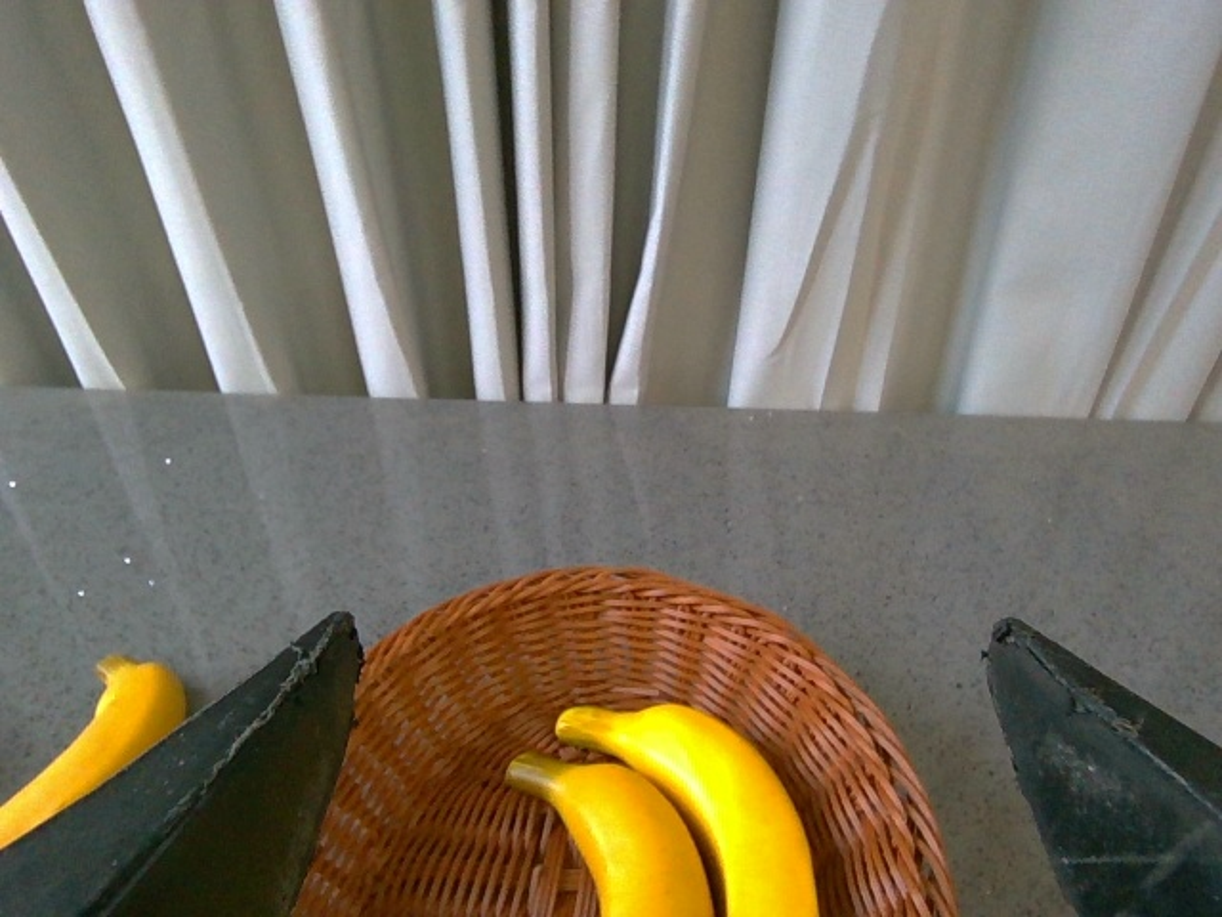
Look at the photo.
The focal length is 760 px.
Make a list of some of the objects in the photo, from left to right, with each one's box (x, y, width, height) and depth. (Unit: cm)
white curtain: [0, 0, 1222, 420], 52.7 cm
yellow banana: [0, 655, 185, 193], 34.2 cm
brown wicker basket: [296, 567, 661, 350], 31.3 cm
yellow banana: [506, 753, 208, 164], 25.9 cm
yellow banana: [556, 705, 261, 212], 26.4 cm

